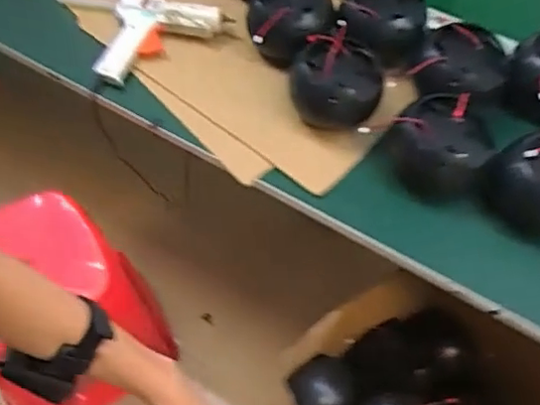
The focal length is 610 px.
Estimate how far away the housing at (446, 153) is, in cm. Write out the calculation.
Edges: (386, 146), (495, 146)
True span ≈ 14.4 cm
Span in the image = 495 - 386 = 109 px
Depth = focal length * true span / span in the image = 610 * 14.4 / 109 = 80.6 cm
